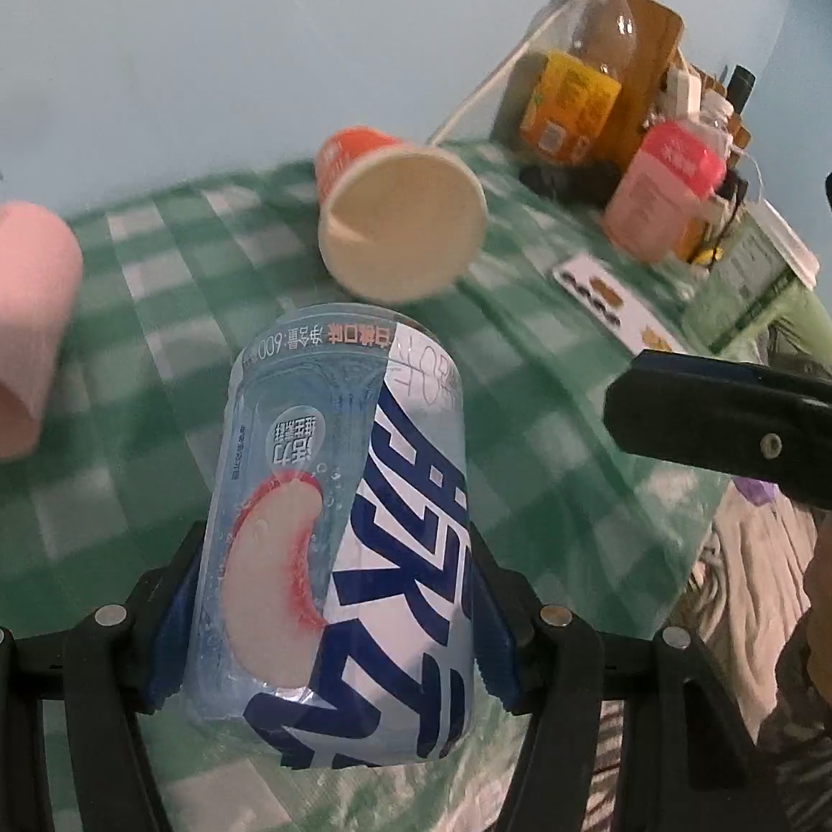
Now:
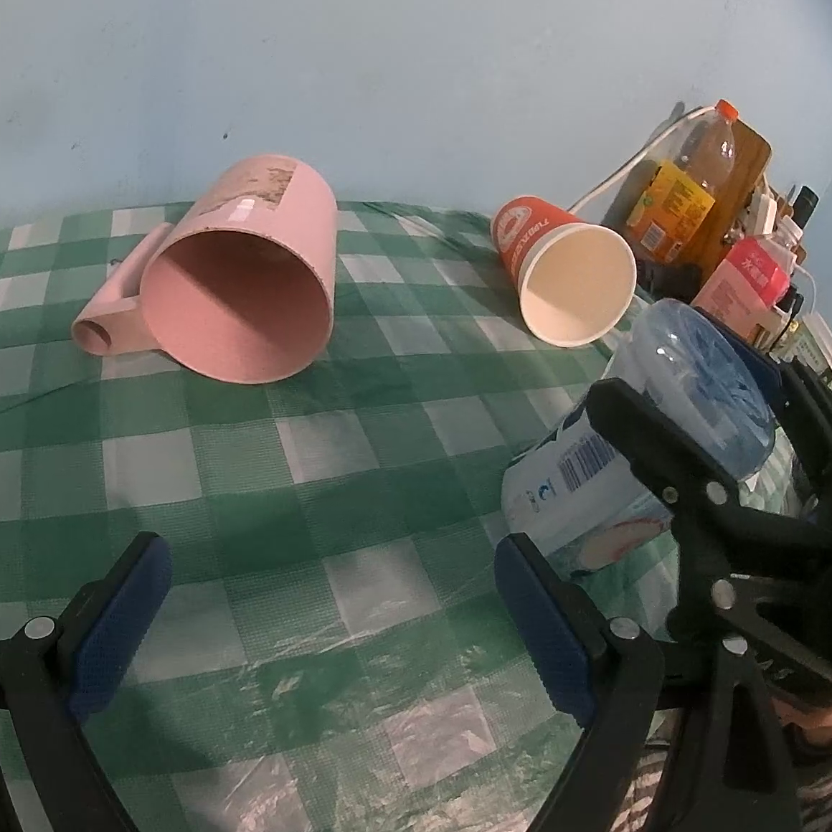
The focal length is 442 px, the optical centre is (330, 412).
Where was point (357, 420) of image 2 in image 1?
[108, 477]
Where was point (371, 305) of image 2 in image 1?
[145, 322]
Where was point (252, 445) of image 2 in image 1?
[14, 526]
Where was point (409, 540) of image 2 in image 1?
hidden
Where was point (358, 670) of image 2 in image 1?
hidden
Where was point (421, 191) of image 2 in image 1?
[238, 154]
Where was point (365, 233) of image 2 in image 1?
[161, 228]
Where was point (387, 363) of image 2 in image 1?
[151, 394]
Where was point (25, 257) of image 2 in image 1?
out of view
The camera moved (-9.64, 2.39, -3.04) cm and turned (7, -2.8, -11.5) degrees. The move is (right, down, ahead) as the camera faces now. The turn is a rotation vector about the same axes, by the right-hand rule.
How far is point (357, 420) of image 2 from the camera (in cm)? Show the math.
Same point in image 1: (108, 477)
Lens distortion: too large to triangulate
Estimated depth ≈ 18.9 cm
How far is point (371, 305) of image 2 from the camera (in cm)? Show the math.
Same point in image 1: (145, 322)
Lens distortion: too large to triangulate
Estimated depth ≈ 24.2 cm
